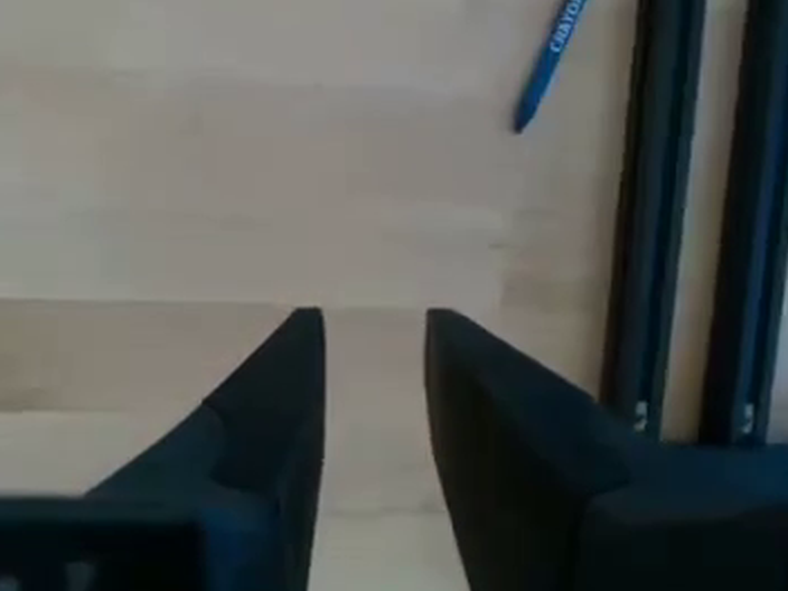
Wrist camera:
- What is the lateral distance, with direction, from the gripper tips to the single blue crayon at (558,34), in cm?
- 10.2 centimetres right, roughly.
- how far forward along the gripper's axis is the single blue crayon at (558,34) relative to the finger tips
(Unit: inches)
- About 9.4 inches along the axis.
